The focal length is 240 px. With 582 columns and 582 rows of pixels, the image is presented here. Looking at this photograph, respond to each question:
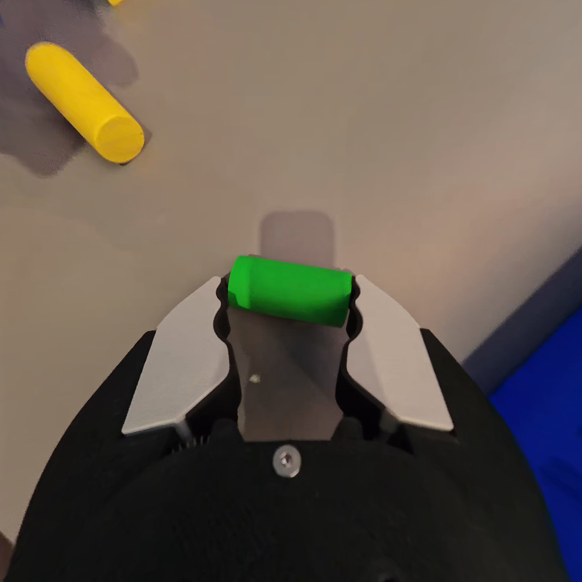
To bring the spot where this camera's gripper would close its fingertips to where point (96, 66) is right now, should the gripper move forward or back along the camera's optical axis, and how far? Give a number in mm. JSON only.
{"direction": "forward", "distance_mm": 22}

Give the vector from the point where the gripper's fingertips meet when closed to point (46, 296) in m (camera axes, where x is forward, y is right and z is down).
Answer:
(0.021, -0.165, 0.011)

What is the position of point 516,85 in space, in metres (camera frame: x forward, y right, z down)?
(0.158, 0.146, -0.133)

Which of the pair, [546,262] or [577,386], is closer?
[577,386]

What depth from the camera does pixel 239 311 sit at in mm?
162

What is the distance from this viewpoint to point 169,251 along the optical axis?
0.164 meters

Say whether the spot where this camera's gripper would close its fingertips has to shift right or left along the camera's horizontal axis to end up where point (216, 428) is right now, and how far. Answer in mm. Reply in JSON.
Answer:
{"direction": "left", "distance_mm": 17}

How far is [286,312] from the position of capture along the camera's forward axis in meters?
0.125

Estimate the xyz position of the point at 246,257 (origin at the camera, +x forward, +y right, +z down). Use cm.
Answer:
(12.9, -2.3, -1.8)

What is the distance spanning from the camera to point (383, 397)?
67mm

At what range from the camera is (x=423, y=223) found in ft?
0.521

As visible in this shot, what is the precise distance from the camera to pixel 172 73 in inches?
6.52

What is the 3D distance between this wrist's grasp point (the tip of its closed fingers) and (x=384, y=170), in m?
0.097

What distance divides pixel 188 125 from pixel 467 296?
21.6cm

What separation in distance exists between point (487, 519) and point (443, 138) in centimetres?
19.2

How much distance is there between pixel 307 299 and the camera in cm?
11.9

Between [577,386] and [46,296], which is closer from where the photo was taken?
[577,386]

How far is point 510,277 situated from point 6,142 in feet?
1.150

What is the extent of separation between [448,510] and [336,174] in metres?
0.165

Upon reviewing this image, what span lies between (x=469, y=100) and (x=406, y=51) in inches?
2.06

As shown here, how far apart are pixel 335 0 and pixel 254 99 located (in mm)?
85

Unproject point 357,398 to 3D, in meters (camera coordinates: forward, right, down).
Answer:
(0.069, 0.019, 0.030)

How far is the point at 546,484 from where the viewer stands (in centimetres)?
9.6

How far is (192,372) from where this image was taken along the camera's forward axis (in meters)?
0.074
